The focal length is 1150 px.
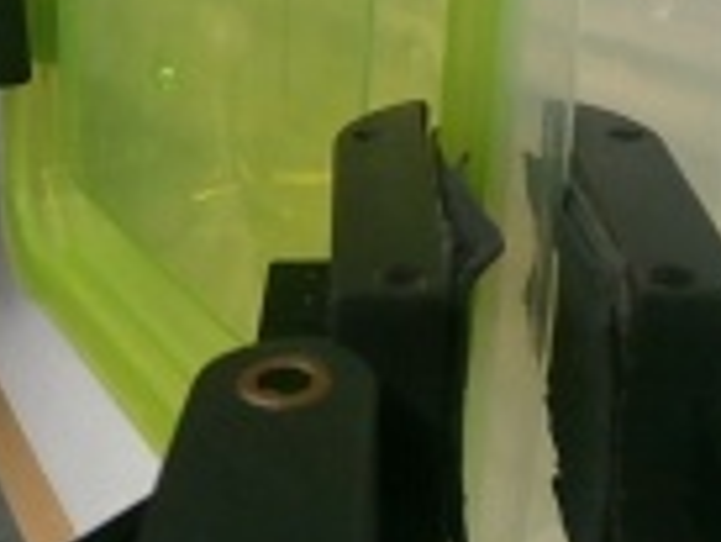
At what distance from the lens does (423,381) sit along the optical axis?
0.078m

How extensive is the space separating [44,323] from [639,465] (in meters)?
0.249

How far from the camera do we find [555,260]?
93mm

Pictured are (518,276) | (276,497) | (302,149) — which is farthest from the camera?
(302,149)

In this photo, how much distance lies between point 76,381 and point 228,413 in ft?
0.742

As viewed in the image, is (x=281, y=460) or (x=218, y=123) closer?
(x=281, y=460)

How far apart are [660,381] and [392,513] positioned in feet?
0.067

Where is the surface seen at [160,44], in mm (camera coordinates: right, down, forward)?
(-38, -43, 217)

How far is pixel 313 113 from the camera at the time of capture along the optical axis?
0.188 meters

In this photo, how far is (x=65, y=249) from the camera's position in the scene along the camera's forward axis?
0.843 ft

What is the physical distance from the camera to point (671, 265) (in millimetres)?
78

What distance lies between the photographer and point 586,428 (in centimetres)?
8.3

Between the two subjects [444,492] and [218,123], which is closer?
[444,492]

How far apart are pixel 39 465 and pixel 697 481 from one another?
234 millimetres

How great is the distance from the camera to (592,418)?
0.082 metres

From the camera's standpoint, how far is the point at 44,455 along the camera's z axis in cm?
28.6

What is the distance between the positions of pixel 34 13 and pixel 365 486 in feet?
0.657

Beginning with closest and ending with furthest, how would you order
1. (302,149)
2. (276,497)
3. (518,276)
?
1. (276,497)
2. (518,276)
3. (302,149)

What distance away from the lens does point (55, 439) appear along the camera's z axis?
0.284 m

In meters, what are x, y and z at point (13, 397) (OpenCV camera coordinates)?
(-0.090, 0.032, 0.307)

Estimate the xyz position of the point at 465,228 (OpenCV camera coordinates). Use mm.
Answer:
(8, -3, 90)

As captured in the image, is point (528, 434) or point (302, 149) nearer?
point (528, 434)
